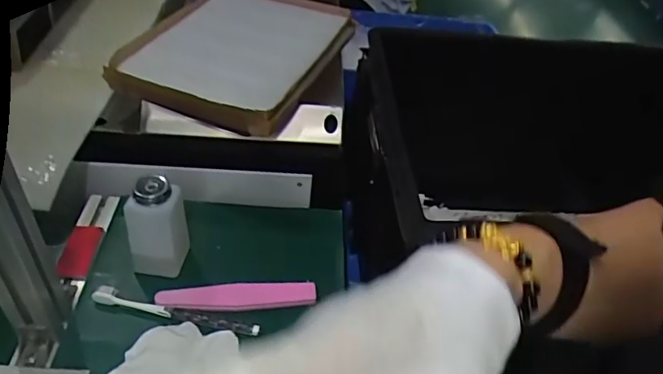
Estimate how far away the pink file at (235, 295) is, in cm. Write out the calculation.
Edge pixels: (154, 302), (315, 292)
True size across the view ≈ 18.3 cm
Apparent size = sqrt((315 - 154)^2 + (302 - 292)^2) = 161 px
Focal length ≈ 520 px
Distance = focal length * true size / apparent size = 520 * 18.3 / 161 = 59.1 cm
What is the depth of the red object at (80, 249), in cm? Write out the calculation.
Edge pixels: (90, 226), (68, 278)
True size across the view ≈ 6.8 cm
Apparent size = sqrt((90 - 68)^2 + (278 - 226)^2) = 56 px
Distance = focal length * true size / apparent size = 520 * 6.8 / 56 = 63.1 cm
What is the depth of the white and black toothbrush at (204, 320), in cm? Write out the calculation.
Edge pixels: (92, 292), (260, 329)
True size across the view ≈ 18.6 cm
Apparent size = sqrt((260 - 92)^2 + (329 - 292)^2) = 172 px
Distance = focal length * true size / apparent size = 520 * 18.6 / 172 = 56.2 cm
